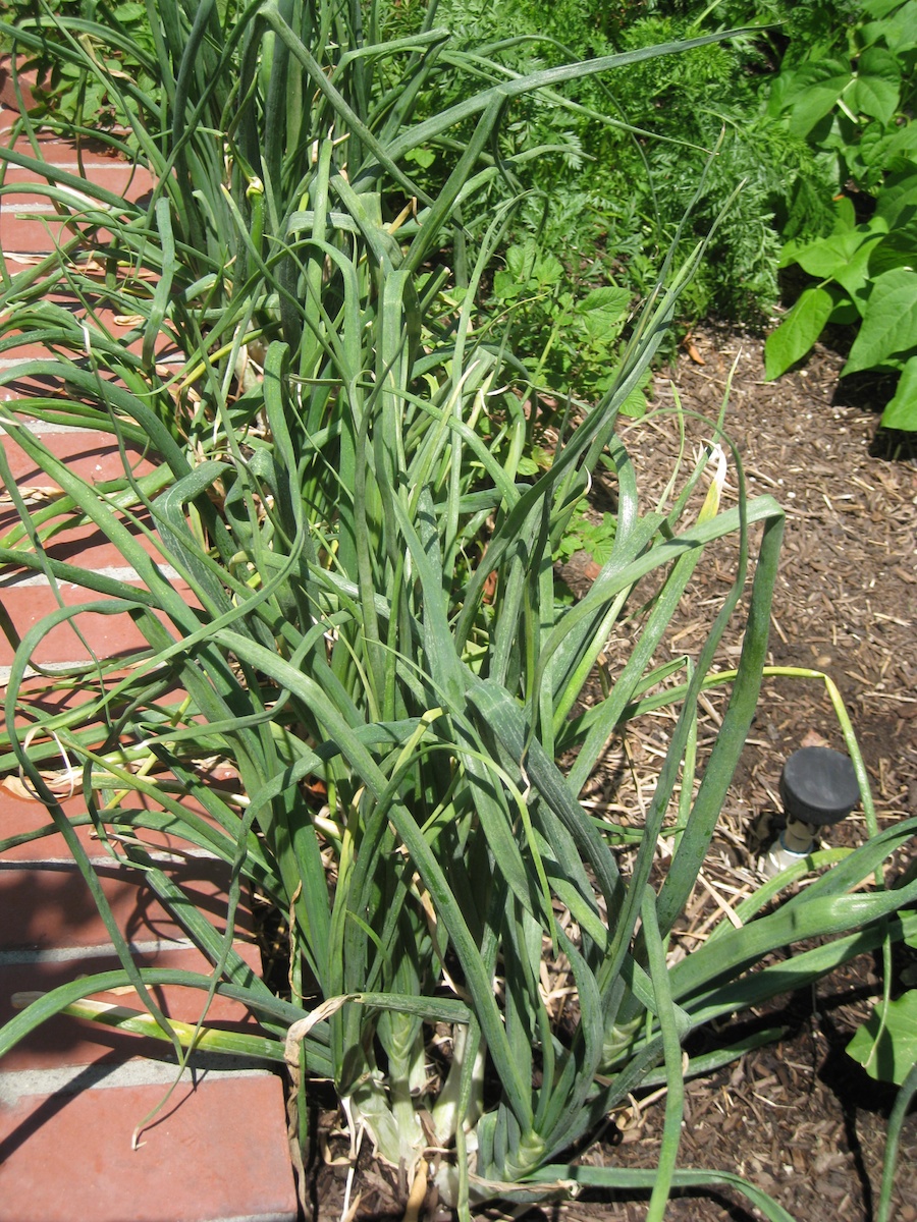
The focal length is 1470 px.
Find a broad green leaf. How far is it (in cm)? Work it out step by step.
Location: (840, 258)
Edges: (799, 263), (868, 255)
Apparent span = sqrt((868 - 799)^2 + (263 - 255)^2) = 69 px
Actual span ≈ 6.1 cm
Distance = focal length * actual span / apparent span = 1470 * 6.1 / 69 = 130.0 cm
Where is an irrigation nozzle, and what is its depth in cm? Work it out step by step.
Location: (809, 802)
Edges: (771, 878), (837, 752)
Apparent span = sqrt((837 - 771)^2 + (878 - 752)^2) = 142 px
Actual span ≈ 8.6 cm
Distance = focal length * actual span / apparent span = 1470 * 8.6 / 142 = 89.0 cm
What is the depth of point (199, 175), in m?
0.978
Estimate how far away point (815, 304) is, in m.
1.252
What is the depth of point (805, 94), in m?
1.311
